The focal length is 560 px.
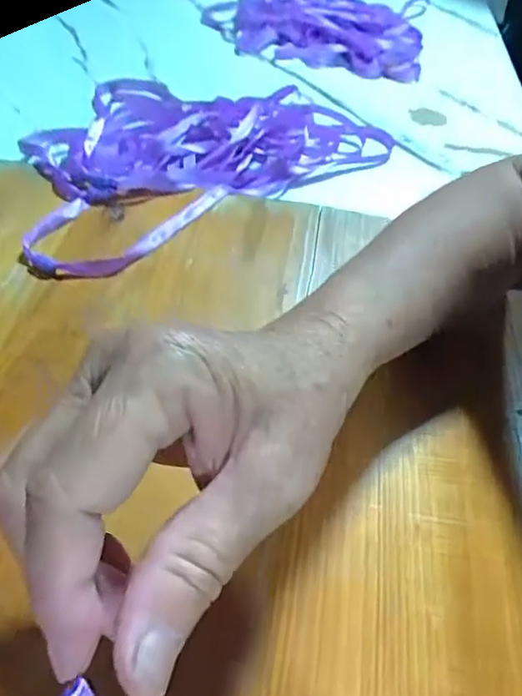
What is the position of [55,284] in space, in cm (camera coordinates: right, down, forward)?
(-12.3, -3.8, 33.3)

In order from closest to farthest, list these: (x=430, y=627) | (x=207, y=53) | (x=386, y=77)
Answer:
(x=430, y=627)
(x=386, y=77)
(x=207, y=53)

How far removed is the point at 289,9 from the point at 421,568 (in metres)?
0.675

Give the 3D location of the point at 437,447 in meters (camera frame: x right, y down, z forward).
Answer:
(0.089, 0.050, 0.283)

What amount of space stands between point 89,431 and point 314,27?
67.9 cm

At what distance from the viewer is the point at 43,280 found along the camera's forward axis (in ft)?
1.098

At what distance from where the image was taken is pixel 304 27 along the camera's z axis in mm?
676

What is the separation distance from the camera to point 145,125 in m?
0.520

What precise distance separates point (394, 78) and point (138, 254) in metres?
0.448

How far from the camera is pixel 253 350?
0.529 ft

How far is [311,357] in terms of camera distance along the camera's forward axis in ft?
0.583

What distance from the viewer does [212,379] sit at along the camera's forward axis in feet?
0.476

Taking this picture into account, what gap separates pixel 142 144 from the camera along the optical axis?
1.646ft

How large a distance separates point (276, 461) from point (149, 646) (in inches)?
2.11

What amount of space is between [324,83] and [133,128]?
0.883 feet

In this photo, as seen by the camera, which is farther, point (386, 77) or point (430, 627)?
point (386, 77)

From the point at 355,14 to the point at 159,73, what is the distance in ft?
1.033

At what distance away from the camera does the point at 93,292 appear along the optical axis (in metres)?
0.328

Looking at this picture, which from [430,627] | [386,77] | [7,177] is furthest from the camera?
[386,77]

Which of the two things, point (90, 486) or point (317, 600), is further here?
point (317, 600)

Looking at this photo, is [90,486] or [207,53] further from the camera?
[207,53]

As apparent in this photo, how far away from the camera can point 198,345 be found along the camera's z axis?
146mm

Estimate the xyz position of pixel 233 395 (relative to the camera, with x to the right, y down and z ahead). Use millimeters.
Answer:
(-7, 13, 149)
